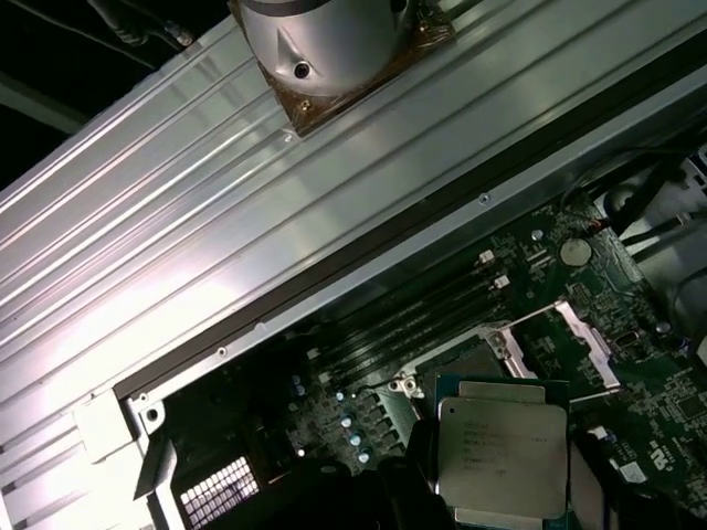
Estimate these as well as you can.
Along the viewing direction, how far away is point (643, 359)? (Unit: centimeters) Leave out the unit. Answer: 28.4
What distance separates point (609, 237) from point (420, 67)? (Unit: centimeters) Leave out the unit. Answer: 19.5
Point (533, 361) is how far from the camera? (Unit: centimeters) Leave out the unit. Answer: 30.5
